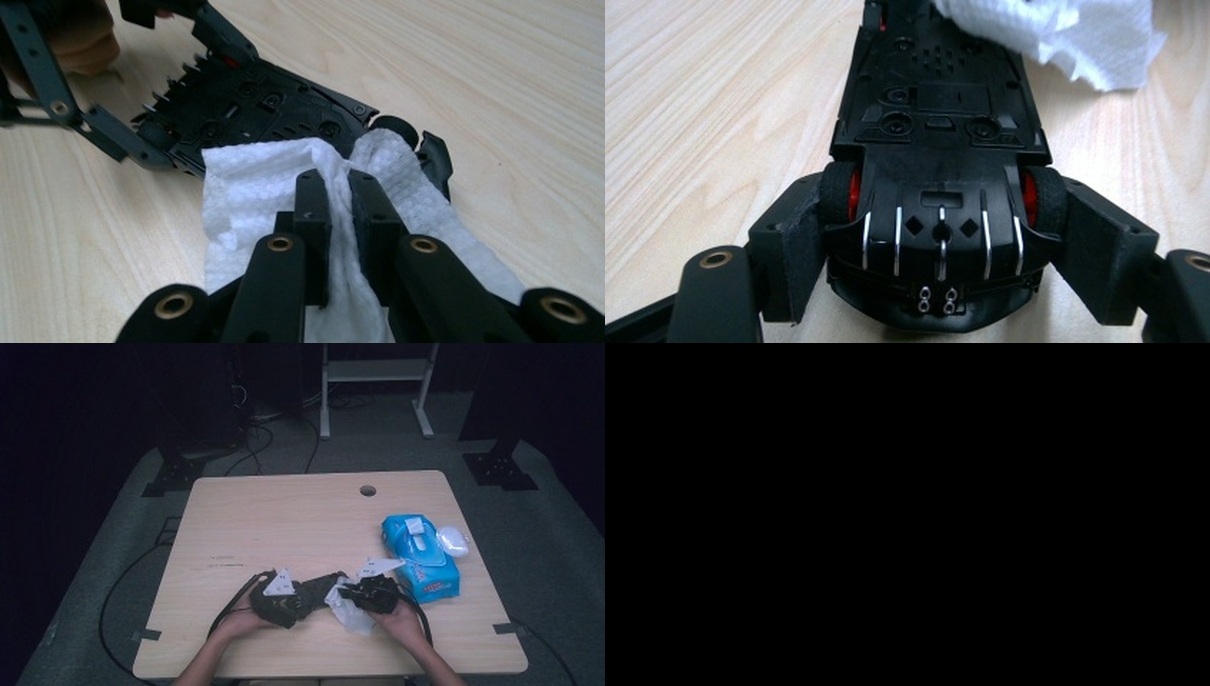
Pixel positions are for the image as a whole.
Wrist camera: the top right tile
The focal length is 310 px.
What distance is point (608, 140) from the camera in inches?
6.07

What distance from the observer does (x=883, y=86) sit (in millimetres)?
97

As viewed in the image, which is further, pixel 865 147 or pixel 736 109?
pixel 736 109

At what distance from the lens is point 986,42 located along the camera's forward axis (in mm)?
111

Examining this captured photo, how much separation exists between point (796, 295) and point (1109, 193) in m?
0.117

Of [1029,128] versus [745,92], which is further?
[745,92]

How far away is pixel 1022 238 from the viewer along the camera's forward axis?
2.73 inches

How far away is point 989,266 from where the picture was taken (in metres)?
0.068

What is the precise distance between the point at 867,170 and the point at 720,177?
0.094 m

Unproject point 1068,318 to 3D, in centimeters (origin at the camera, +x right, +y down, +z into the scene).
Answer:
(5.1, 4.7, 9.9)

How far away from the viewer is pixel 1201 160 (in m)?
0.124

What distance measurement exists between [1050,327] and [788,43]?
0.630 ft

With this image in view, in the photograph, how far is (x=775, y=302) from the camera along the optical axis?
67 mm

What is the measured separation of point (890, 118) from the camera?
8.8cm

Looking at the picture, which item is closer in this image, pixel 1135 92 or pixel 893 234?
pixel 893 234

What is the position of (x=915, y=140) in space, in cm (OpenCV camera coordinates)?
(0.2, -0.8, 8.4)

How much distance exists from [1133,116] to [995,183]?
0.105 m
